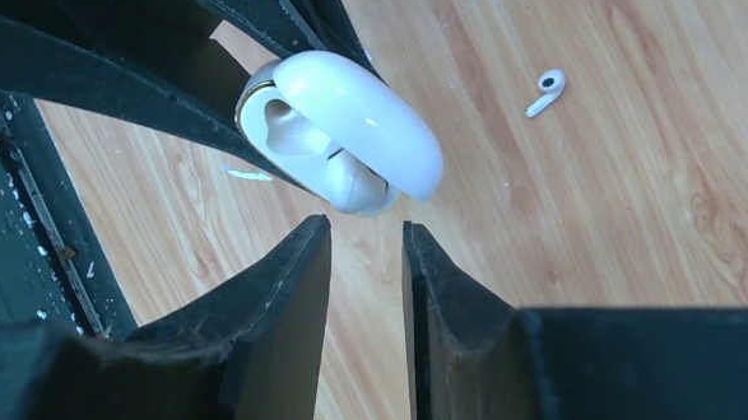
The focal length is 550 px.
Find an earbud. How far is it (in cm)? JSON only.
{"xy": [551, 83], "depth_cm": 32.6}
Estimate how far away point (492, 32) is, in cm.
33.1
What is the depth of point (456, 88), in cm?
33.4
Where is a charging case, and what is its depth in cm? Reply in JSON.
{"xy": [325, 121], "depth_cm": 12.8}
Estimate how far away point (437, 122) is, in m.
0.337
